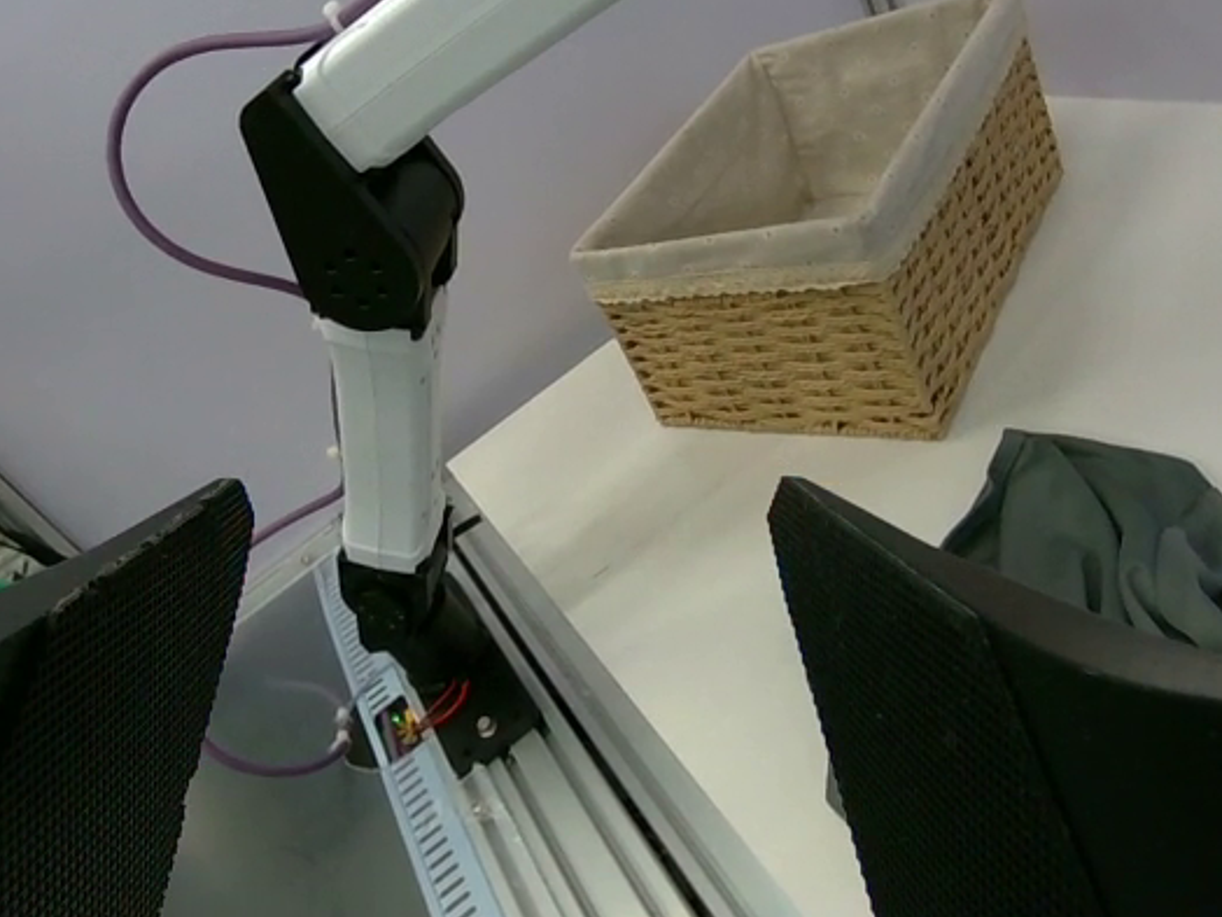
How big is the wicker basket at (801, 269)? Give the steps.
Actual span ≈ 40.2 cm
Opposite edges: (605, 310), (1055, 187)
Apparent span = √((1055 − 605)² + (310 − 187)²) = 467 px
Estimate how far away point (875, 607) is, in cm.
10.7
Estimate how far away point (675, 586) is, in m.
0.647
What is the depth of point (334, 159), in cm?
40.4
